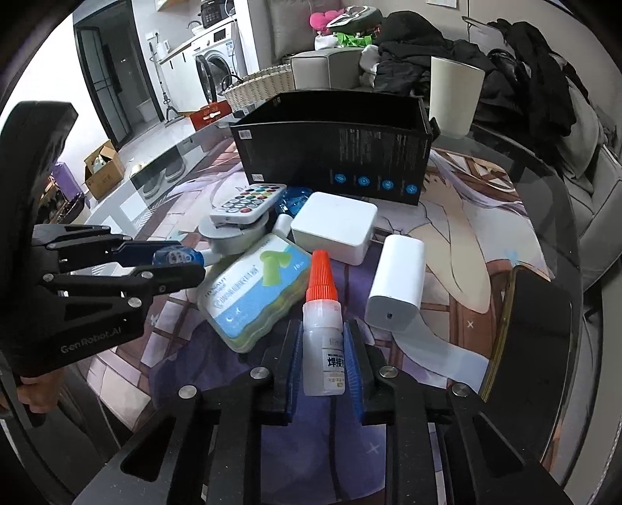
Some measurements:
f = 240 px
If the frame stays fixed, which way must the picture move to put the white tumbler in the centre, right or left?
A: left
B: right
A
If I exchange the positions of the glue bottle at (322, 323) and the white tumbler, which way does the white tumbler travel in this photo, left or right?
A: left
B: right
A
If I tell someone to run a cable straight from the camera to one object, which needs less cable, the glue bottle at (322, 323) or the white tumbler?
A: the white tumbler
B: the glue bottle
B
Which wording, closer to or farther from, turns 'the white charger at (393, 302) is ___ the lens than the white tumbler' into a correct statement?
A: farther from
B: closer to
B
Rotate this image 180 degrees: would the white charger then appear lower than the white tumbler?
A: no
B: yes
A
